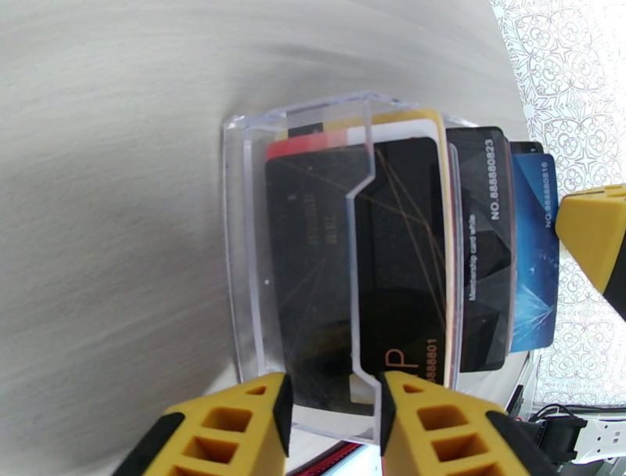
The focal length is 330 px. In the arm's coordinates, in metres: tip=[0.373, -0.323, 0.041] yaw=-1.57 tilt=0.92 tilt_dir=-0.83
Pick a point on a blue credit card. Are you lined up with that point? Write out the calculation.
Blue credit card: at (533, 169)
Spot straight below the gripper: (330, 395)
Gap right in the picture ~ 0.061 m
Gap up in the picture ~ 0.075 m
Picture right, in the arm's axes = (cos(yaw), sin(yaw)) = (cos(-1.57), sin(-1.57)) = (0.001, -1.000)
Picture up, in the arm's axes = (-sin(yaw), cos(yaw)) = (1.000, 0.001)
Move = gap right * picture right + gap up * picture up = 0.061 * (0.001, -1.000) + 0.075 * (1.000, 0.001) = (0.075, -0.061) m
Goal = tip + move = (0.373, -0.323) + (0.075, -0.061) = (0.448, -0.384) m
Distance to move = sqrt(0.075**2 + (-0.061)**2) = 0.097 m
Lined up (within 0.02 m)? 0.097 >= 0.02, so no
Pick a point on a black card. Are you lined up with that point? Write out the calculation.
Black card: at (481, 147)
Spot straight below the gripper: (330, 395)
Gap right in the picture ~ 0.023 m
Gap up in the picture ~ 0.074 m
Picture right, in the arm's axes = (cos(yaw), sin(yaw)) = (cos(-1.57), sin(-1.57)) = (0.001, -1.000)
Picture up, in the arm's axes = (-sin(yaw), cos(yaw)) = (1.000, 0.001)
Move = gap right * picture right + gap up * picture up = 0.023 * (0.001, -1.000) + 0.074 * (1.000, 0.001) = (0.074, -0.023) m
Goal = tip + move = (0.373, -0.323) + (0.074, -0.023) = (0.447, -0.346) m
Distance to move = sqrt(0.074**2 + (-0.023)**2) = 0.077 m
Lined up (within 0.02 m)? 0.077 >= 0.02, so no
